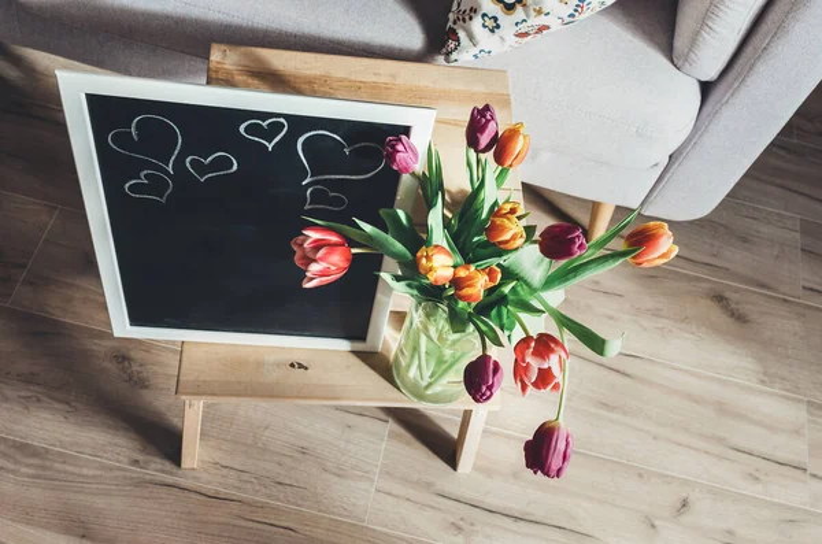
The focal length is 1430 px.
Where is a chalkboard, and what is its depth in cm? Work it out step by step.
Location: (237, 213)
Endpoints: (76, 152), (380, 256)
Span in pixels = √((380 - 76)² + (256 - 152)²) = 321 px
True span ≈ 43.6 cm
Distance = focal length × true span / span in pixels = 1430 × 43.6 / 321 = 194.2 cm
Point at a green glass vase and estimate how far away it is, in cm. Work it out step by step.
Location: (432, 355)
Endpoints: (432, 403), (433, 303)
Span in pixels = √((433 - 432)² + (403 - 303)²) = 100 px
True span ≈ 14.1 cm
Distance = focal length × true span / span in pixels = 1430 × 14.1 / 100 = 201.6 cm
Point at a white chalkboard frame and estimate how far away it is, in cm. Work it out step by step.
Location: (229, 100)
Endpoints: (76, 161), (410, 210)
Span in pixels = √((410 - 76)² + (210 - 161)²) = 338 px
True span ≈ 43.0 cm
Distance = focal length × true span / span in pixels = 1430 × 43.0 / 338 = 181.9 cm
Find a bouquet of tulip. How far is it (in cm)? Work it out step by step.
Location: (487, 274)
Endpoints: (385, 156), (613, 354)
Span in pixels = √((613 - 385)² + (354 - 156)²) = 302 px
True span ≈ 38.5 cm
Distance = focal length × true span / span in pixels = 1430 × 38.5 / 302 = 182.3 cm
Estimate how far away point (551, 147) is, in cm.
250.0
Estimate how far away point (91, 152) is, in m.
1.850
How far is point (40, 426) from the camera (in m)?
2.383
